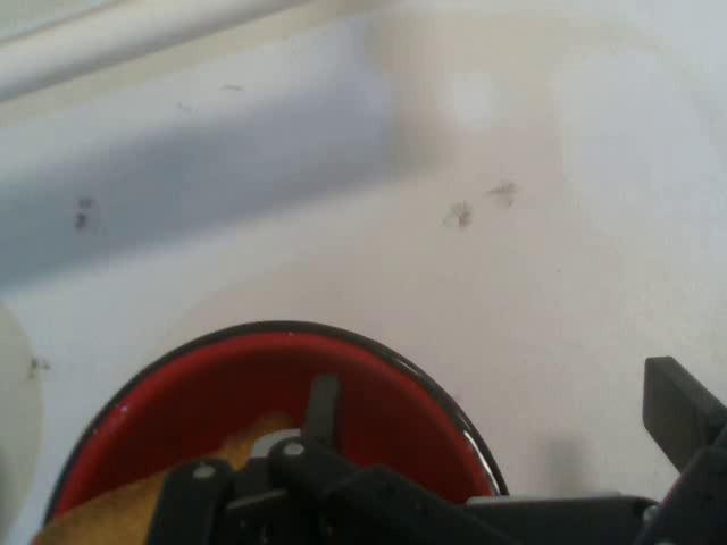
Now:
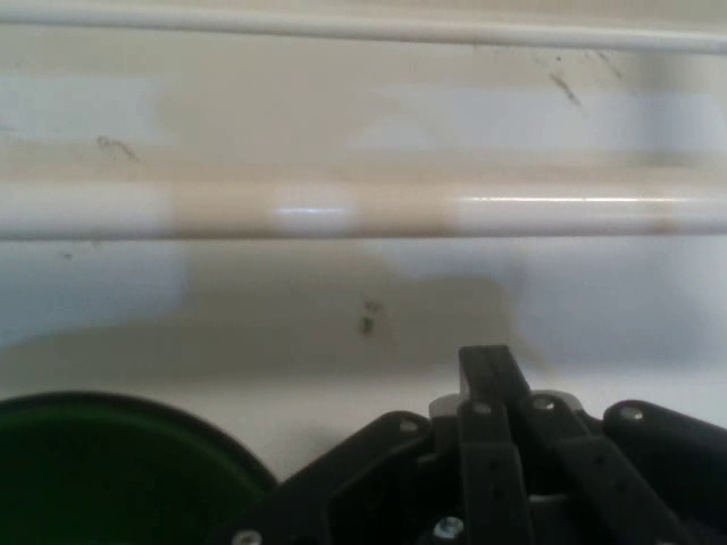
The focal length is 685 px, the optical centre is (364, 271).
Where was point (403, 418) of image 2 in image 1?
on the gripper
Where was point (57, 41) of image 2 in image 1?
out of view
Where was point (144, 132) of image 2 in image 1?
out of view
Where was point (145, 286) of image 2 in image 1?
out of view
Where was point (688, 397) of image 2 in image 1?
[369, 229]
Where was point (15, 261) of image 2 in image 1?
out of view
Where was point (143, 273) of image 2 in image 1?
out of view
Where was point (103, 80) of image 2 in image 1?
out of view
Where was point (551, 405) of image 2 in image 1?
on the gripper
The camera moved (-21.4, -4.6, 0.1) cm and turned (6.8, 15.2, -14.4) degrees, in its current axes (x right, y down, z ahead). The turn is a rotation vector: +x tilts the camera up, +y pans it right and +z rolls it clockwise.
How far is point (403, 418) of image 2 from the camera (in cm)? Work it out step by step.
Match in image 1: it moves with the camera, so can't triangulate
Estimated depth: about 13.7 cm
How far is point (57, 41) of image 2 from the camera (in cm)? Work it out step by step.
Match in image 1: out of view, so can't triangulate
Estimated depth: about 31.8 cm
